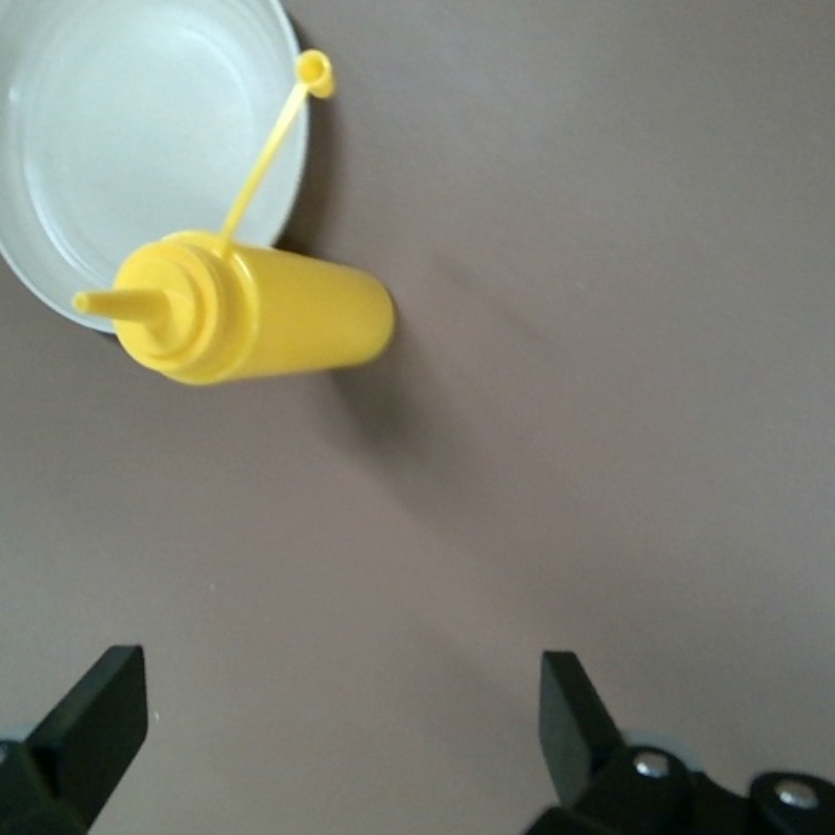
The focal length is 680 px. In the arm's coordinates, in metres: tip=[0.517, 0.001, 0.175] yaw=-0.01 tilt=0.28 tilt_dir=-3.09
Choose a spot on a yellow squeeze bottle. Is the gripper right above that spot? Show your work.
Yellow squeeze bottle: pixel (209, 308)
Going straight down, the gripper lands at: (466, 495)
Error right in the image: about -0.051 m
Error up in the image: about 0.087 m
Image right, in the arm's axes = (cos(yaw), sin(yaw)) = (cos(-0.01), sin(-0.01)) = (1.000, -0.010)
Image up, in the arm's axes = (-sin(yaw), cos(yaw)) = (0.010, 1.000)
Move = error right * image right + error up * image up = -0.051 * (1.000, -0.010) + 0.087 * (0.010, 1.000) = (-0.050, 0.088) m
New position = tip + move = (0.517, 0.001) + (-0.050, 0.088) = (0.467, 0.089) m
Length of the move = sqrt((-0.050)^2 + 0.088^2) = 0.101 m
Lined up (within 0.02 m)? 0.101 >= 0.02, so no
